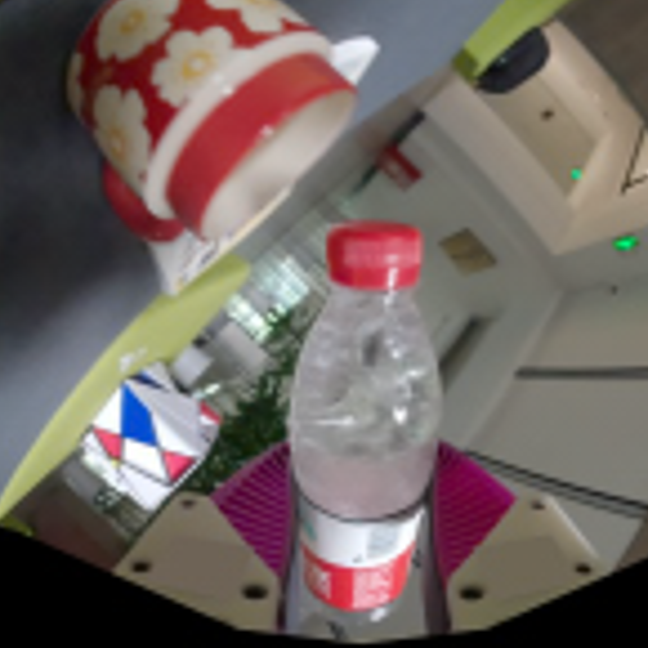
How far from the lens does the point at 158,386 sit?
2.462 feet

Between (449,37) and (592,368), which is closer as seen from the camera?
(449,37)

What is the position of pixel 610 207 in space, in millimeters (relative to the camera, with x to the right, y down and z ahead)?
(3534, -1386, 3742)

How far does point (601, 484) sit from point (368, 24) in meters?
3.23

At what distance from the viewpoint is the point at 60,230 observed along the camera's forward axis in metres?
0.18

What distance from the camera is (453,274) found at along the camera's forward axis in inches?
233.23

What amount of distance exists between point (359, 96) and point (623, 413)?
3.38 meters

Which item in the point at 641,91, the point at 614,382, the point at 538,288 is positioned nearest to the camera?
the point at 641,91

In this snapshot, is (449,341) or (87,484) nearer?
(87,484)

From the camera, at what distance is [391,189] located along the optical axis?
5.44 meters

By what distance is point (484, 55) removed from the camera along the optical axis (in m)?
1.07

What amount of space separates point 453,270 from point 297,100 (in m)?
6.14

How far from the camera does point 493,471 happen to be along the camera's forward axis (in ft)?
10.91

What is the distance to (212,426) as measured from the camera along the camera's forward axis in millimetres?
820

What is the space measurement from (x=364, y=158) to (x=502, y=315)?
3.08m

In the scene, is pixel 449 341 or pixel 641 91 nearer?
pixel 641 91

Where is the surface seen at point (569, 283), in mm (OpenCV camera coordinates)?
(3161, -468, 4327)

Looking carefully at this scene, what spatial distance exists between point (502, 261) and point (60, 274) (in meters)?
5.43

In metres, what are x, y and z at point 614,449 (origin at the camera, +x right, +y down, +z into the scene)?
(2.265, 1.076, 2.356)

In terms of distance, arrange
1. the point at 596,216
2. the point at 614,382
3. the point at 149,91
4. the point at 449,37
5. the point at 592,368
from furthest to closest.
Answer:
the point at 596,216 → the point at 592,368 → the point at 614,382 → the point at 449,37 → the point at 149,91

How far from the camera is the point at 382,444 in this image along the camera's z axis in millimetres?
120

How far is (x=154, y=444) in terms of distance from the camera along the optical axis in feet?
2.20

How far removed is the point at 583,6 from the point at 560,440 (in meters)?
3.68
